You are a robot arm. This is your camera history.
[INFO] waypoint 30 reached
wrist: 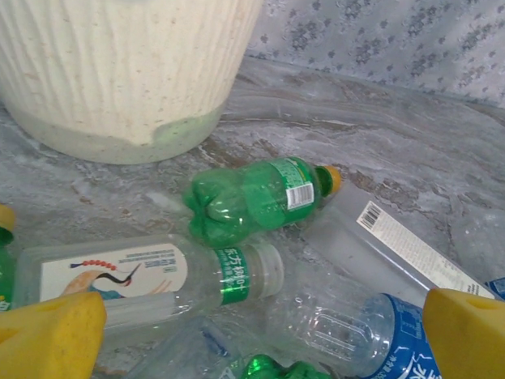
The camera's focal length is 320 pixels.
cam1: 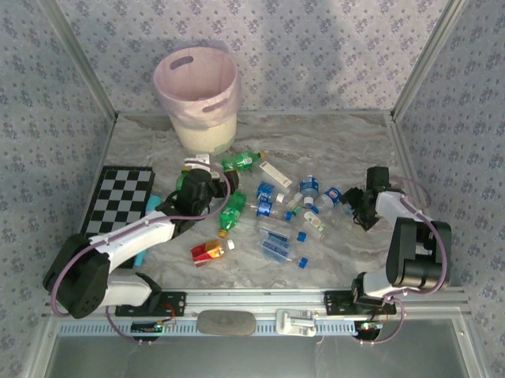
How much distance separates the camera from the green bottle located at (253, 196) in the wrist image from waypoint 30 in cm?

24.7 centimetres

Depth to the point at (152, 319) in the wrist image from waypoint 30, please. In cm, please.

18.2 centimetres

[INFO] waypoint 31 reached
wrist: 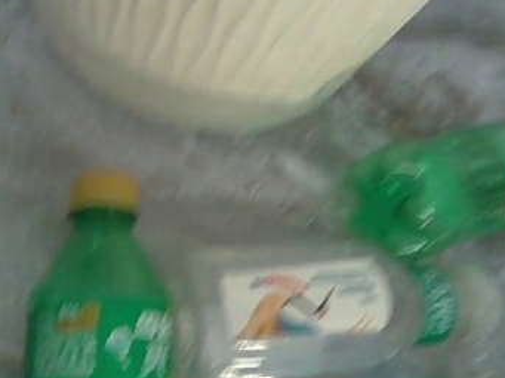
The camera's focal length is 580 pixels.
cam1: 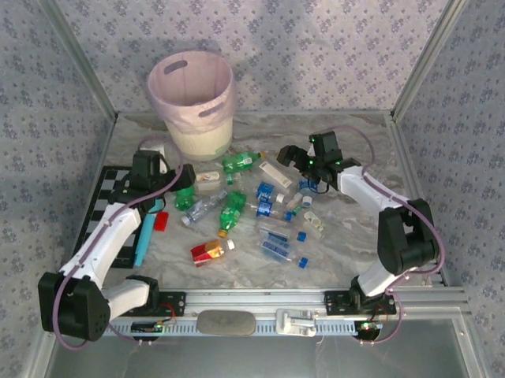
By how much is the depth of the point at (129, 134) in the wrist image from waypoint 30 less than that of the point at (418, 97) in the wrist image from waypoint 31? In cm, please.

15.4 centimetres

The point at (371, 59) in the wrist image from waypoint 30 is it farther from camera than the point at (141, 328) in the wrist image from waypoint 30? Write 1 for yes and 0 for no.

1

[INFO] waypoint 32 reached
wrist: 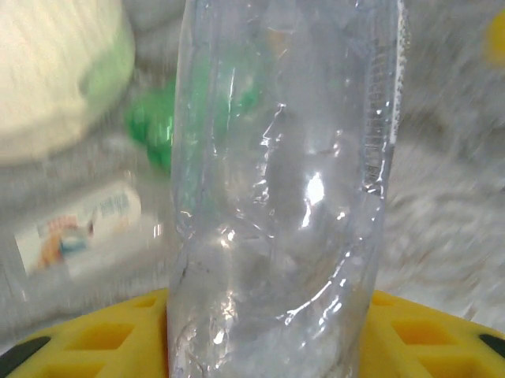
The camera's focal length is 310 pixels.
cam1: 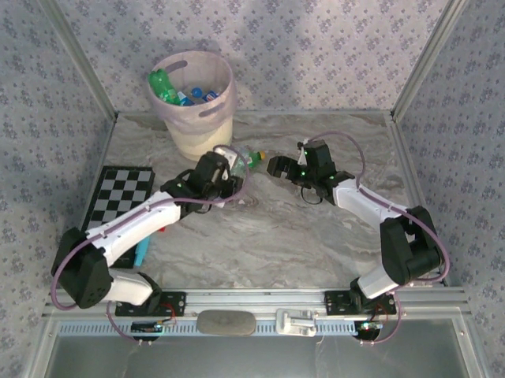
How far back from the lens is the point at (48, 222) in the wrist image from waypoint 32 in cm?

19.5 centimetres

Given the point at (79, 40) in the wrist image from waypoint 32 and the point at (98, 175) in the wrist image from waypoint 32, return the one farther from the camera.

the point at (98, 175) in the wrist image from waypoint 32

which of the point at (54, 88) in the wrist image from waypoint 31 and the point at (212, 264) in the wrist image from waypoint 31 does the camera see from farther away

the point at (54, 88) in the wrist image from waypoint 31

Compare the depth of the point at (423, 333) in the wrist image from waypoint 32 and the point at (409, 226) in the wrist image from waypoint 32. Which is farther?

the point at (409, 226) in the wrist image from waypoint 32

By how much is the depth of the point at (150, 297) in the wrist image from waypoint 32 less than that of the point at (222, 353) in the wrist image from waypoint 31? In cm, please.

14.1 centimetres

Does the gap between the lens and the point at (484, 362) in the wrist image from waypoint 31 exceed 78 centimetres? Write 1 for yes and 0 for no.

0

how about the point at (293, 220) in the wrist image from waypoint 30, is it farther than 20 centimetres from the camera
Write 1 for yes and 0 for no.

1

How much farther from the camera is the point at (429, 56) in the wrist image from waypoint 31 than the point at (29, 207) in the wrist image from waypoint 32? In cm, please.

15.4 centimetres

